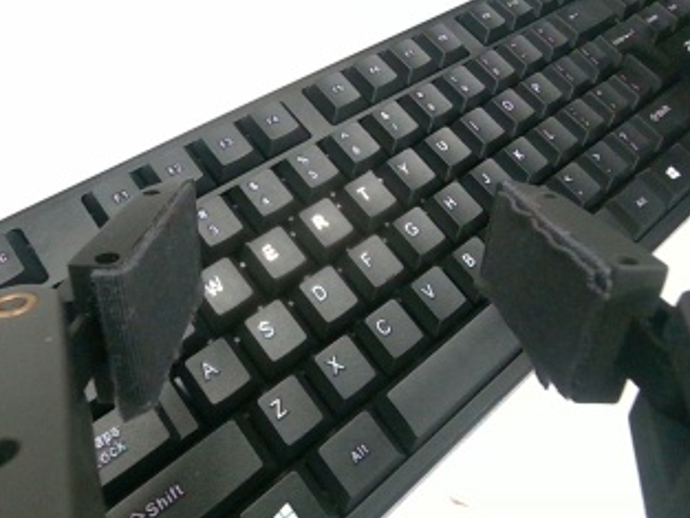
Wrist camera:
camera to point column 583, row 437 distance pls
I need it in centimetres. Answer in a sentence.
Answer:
The camera sees point column 583, row 437 at a depth of 15.9 cm.
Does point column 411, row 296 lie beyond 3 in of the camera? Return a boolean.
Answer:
True
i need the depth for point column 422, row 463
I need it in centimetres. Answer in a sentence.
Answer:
In camera coordinates, point column 422, row 463 has a depth of 13.1 cm.
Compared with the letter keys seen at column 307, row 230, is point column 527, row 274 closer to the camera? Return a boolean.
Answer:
True
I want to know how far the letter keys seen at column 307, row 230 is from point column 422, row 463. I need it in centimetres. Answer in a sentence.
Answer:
In the real scene, the letter keys seen at column 307, row 230 and point column 422, row 463 are separated by 7.4 cm, point to point.
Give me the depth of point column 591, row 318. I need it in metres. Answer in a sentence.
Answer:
Point column 591, row 318 has a depth from the camera of 0.079 m.
